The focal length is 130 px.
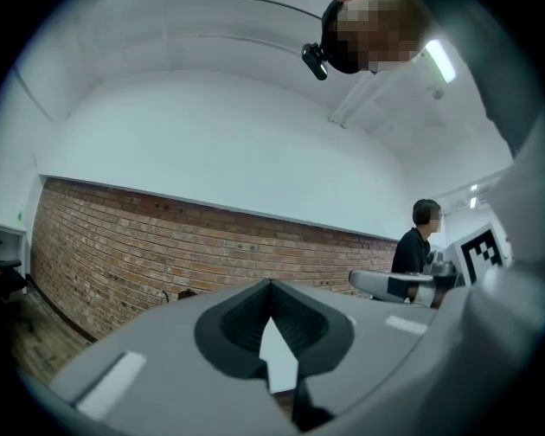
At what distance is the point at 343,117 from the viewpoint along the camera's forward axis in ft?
4.178

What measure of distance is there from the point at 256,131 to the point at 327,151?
2.258 ft

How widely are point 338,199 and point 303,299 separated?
3.680ft

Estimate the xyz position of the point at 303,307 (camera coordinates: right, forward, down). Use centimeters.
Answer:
(1.8, 6.7, 5.3)

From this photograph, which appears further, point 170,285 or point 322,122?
point 322,122

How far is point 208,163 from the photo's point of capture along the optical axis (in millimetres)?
764

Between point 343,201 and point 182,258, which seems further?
point 343,201

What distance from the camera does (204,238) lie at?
799mm

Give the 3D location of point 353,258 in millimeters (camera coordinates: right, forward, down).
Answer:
(787, 1131, 392)

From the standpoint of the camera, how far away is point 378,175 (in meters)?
1.382

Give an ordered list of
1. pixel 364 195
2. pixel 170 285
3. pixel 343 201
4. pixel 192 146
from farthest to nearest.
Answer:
1. pixel 364 195
2. pixel 343 201
3. pixel 192 146
4. pixel 170 285

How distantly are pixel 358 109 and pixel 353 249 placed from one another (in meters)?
1.642

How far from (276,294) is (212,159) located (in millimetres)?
910

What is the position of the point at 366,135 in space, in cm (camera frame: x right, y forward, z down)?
(145.4, 157.6, -128.1)

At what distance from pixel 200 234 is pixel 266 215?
45.9 cm

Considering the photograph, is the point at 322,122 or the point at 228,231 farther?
the point at 322,122

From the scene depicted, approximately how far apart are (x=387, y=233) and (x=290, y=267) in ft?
3.903

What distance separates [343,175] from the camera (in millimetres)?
1123

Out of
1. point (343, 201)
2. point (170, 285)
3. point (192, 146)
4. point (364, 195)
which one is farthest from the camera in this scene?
point (364, 195)

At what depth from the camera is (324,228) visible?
1.095 metres

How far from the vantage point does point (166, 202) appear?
762 millimetres

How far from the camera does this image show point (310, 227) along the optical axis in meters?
1.056

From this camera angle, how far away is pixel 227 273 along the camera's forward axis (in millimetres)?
791
